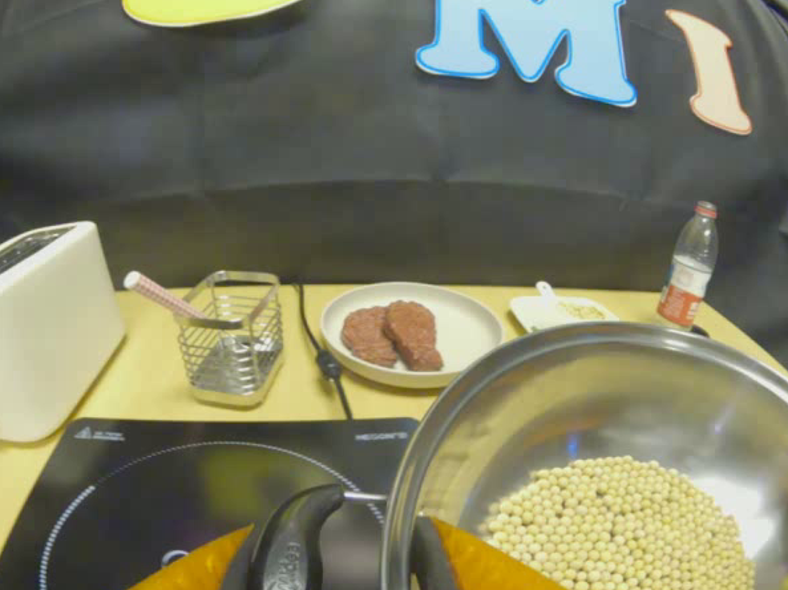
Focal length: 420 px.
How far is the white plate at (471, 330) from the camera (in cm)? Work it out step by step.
Real span ≈ 21.8 cm
Opposite edges: (322, 334), (502, 334)
Span in pixels = 502 - 322 = 180 px
Depth = focal length * real span / span in pixels = 420 * 21.8 / 180 = 50.9 cm
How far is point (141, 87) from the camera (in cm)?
43.1
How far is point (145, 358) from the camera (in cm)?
47.0
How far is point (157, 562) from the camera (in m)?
0.20
